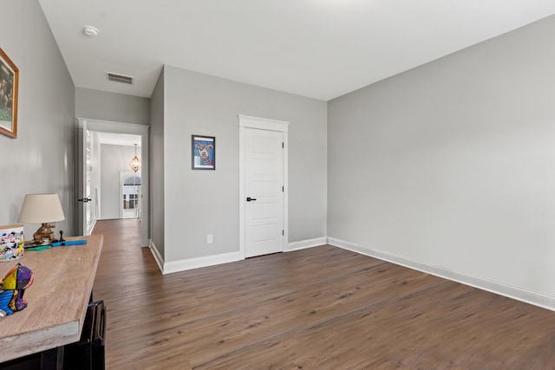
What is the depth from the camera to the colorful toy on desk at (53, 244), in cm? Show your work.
Edge pixels: (26, 249), (86, 240)
Physical span across the line of sight ≈ 39.2 cm
Apparent span = √((86 - 26)² + (249 - 240)²) = 61 px
Focal length ≈ 270 px
Depth = focal length × physical span / apparent span = 270 × 39.2 / 61 = 173.5 cm
